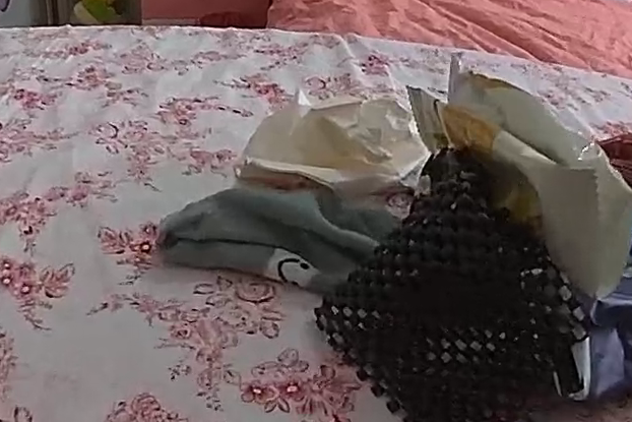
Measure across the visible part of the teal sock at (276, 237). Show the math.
Physical size ≈ 3.8 cm
Opposite edges: (271, 279), (283, 189)
Apparent size = sqrt((283 - 271)^2 + (279 - 189)^2) = 91 px
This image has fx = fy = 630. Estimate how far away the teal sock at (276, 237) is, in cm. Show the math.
Depth = focal length * physical size / apparent size = 630 * 3.8 / 91 = 26.3 cm
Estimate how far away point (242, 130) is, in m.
0.362
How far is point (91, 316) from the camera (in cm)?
24.0
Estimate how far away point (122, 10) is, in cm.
212.5
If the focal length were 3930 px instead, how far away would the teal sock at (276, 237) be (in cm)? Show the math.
Depth = focal length * physical size / apparent size = 3930 * 3.8 / 91 = 164.1 cm
